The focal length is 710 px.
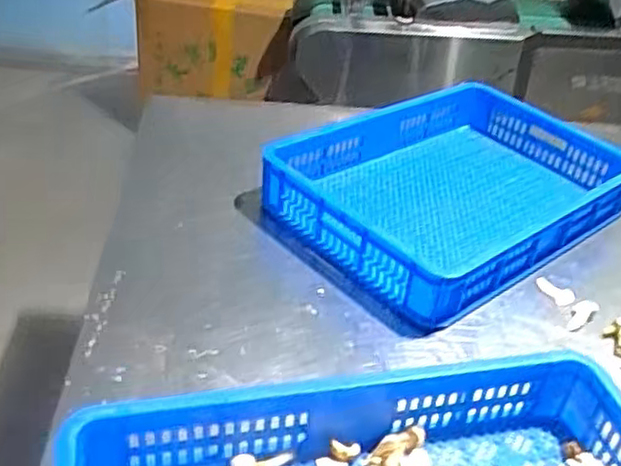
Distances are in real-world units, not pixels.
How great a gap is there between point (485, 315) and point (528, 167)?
511 mm

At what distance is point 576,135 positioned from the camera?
1417 millimetres

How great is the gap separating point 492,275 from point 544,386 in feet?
0.81

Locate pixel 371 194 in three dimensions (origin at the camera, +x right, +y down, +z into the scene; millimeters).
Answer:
(112, -71, 1296)

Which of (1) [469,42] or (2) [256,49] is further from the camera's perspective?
(2) [256,49]

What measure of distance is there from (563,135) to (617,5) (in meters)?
1.15

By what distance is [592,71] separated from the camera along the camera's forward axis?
2.24 metres

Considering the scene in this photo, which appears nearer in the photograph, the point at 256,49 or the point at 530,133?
the point at 530,133

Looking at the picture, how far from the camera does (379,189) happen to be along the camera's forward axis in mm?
1313

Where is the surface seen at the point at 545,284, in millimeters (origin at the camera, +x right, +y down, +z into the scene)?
(374, 82, 1108)

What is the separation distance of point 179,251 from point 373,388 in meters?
0.44

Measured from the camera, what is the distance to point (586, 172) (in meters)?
1.40

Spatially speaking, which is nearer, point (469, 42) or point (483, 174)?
point (483, 174)

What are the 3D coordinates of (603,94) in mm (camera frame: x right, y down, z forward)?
(956, -452, 2265)

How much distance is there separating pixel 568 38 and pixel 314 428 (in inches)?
72.63

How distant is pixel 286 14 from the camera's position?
8.989 ft

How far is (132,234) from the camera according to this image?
3.643 ft

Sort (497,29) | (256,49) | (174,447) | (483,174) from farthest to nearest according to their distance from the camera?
(256,49) > (497,29) > (483,174) > (174,447)

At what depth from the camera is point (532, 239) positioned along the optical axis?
3.569 ft

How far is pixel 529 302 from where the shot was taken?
1084 millimetres

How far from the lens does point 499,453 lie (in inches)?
32.13

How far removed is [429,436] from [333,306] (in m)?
0.26

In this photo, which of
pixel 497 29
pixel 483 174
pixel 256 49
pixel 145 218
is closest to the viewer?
pixel 145 218
